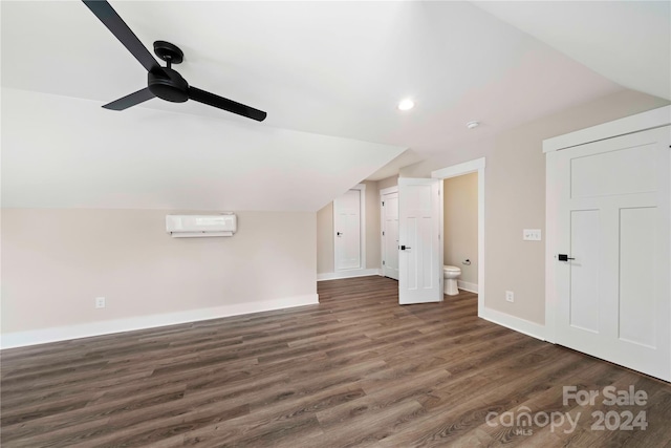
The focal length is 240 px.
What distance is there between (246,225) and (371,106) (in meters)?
2.42

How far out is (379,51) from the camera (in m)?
1.48

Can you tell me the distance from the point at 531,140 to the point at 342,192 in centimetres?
236

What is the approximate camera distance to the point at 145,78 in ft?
5.77

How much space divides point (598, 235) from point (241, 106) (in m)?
3.20

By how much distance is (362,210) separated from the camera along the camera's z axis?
570 centimetres

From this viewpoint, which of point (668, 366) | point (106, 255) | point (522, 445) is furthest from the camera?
point (106, 255)

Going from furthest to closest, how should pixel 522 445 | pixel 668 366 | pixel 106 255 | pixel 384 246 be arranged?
pixel 384 246 → pixel 106 255 → pixel 668 366 → pixel 522 445

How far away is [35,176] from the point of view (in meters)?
2.38

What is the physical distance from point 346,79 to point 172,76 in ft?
3.59

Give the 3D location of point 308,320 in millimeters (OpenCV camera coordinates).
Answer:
(-354, 1278, 3182)

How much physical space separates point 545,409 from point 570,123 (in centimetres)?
250

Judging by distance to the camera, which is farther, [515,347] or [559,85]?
[515,347]

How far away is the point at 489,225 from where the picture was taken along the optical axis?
3.11 meters

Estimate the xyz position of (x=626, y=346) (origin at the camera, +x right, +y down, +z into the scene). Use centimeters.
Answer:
(248, 104, 204)

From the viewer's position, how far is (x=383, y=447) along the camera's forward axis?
134 centimetres

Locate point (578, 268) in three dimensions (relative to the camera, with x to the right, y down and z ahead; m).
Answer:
(2.34, 0.42, 2.31)

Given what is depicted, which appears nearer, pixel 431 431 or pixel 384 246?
pixel 431 431

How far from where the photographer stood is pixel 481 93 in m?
1.99

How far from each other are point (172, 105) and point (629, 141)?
153 inches

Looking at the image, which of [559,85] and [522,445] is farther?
[559,85]

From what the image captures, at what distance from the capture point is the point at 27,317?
2.65 m

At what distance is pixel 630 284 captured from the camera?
79.9 inches
